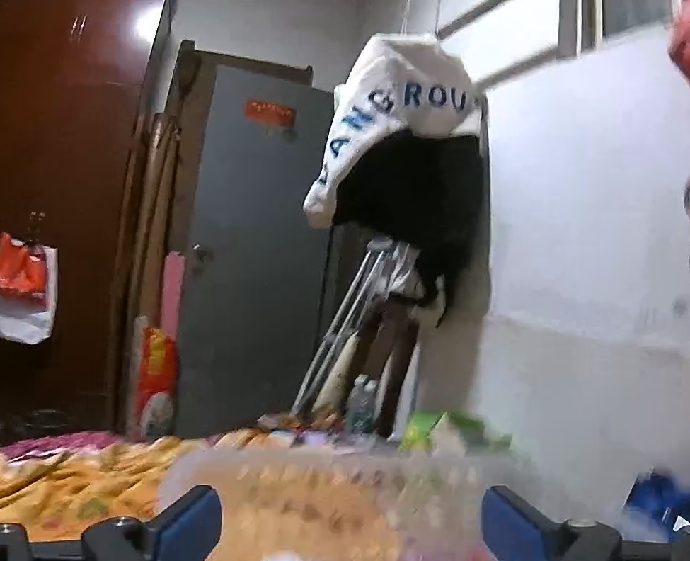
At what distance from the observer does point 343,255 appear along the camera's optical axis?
2.833 meters

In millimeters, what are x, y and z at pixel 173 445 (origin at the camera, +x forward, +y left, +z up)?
(1219, 429, -397)

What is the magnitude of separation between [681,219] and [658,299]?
15.6 centimetres

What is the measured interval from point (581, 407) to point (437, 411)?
0.617m

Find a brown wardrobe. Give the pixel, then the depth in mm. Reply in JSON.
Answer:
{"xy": [68, 191], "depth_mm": 2096}

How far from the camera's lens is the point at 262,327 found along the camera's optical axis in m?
2.732

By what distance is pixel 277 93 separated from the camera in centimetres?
268.9

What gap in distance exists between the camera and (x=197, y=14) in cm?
274.0

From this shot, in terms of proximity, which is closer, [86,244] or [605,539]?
[605,539]

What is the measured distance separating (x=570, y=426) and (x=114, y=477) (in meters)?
0.988

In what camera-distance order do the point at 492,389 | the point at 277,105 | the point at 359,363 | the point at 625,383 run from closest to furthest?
the point at 625,383 < the point at 492,389 < the point at 359,363 < the point at 277,105

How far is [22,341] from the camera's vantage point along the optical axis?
1982mm

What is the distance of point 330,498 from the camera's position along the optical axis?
0.328 meters

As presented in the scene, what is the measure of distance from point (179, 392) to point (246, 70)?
5.776 ft

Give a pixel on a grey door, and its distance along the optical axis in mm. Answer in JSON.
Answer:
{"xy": [252, 241], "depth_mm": 2702}

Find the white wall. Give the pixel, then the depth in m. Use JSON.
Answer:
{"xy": [599, 333], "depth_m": 0.973}

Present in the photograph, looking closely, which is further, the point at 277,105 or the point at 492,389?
the point at 277,105

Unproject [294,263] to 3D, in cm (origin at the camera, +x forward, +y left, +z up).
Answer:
(278.2, 26.7, 9.4)

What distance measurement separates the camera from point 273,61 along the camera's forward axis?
2.847 meters

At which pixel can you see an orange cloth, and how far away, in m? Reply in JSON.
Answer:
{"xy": [68, 489], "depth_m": 0.921}

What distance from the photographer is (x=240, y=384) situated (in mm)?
2690

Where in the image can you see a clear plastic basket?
(280, 460)
